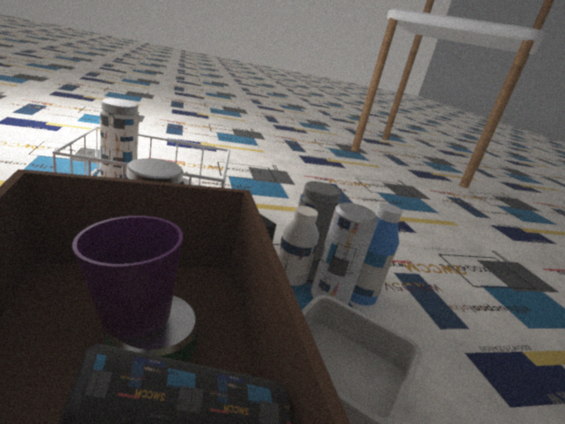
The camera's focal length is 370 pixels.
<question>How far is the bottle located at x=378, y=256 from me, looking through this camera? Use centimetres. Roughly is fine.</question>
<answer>47 centimetres</answer>
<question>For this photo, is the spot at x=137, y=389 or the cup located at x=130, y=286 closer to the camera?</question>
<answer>the spot at x=137, y=389</answer>
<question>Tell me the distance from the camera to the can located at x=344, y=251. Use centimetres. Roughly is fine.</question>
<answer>44 centimetres</answer>
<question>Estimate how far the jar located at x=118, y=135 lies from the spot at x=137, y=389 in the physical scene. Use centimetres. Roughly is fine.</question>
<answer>52 centimetres</answer>
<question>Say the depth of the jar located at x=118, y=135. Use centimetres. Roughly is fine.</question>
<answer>62 centimetres</answer>
